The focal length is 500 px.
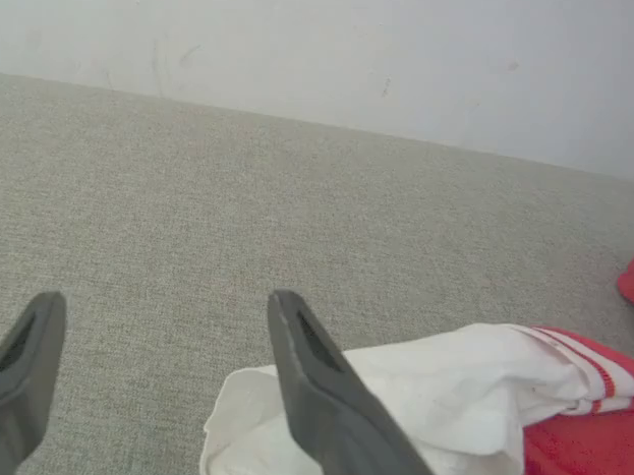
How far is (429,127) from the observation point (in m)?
0.656

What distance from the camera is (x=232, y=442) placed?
16.2cm

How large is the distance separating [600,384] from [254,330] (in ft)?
0.397

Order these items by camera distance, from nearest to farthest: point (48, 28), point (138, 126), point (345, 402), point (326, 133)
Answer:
point (345, 402)
point (138, 126)
point (326, 133)
point (48, 28)

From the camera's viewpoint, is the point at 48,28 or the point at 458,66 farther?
the point at 458,66

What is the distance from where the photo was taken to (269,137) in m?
0.393

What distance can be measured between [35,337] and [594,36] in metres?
0.666

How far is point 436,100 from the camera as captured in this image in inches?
24.97

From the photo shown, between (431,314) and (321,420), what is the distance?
0.188 meters

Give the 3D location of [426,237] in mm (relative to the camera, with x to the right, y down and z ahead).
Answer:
(61, 0, 319)

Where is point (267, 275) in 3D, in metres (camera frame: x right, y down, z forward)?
(-0.024, 0.019, 0.252)

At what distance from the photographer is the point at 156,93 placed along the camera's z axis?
23.14 inches

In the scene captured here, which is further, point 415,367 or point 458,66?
point 458,66

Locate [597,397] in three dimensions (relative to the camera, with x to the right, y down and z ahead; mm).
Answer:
(86, 50, 182)

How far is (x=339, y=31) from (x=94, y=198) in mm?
395

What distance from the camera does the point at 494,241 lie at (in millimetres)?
336

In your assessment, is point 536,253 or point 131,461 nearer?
point 131,461

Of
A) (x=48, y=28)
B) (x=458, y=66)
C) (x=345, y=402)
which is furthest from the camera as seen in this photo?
(x=458, y=66)

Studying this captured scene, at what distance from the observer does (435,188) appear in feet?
1.244

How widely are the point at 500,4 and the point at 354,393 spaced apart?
0.587 m

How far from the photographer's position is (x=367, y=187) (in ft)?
1.169

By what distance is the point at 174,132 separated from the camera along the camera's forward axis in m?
0.360

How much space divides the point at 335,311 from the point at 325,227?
66 millimetres
